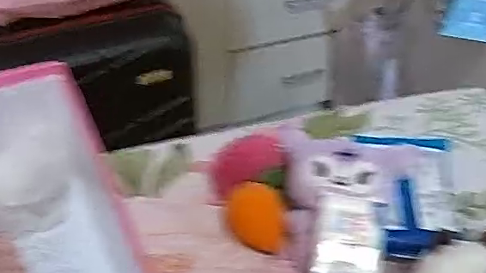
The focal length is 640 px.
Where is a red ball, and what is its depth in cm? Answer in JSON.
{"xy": [252, 164], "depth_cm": 45.6}
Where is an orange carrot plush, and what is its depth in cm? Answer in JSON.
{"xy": [256, 217], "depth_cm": 44.0}
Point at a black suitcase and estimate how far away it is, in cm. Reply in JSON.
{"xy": [130, 70], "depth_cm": 92.6}
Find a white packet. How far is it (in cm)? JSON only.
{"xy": [344, 259], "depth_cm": 40.0}
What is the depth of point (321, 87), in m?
1.399
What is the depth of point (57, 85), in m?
0.435
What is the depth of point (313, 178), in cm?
44.5
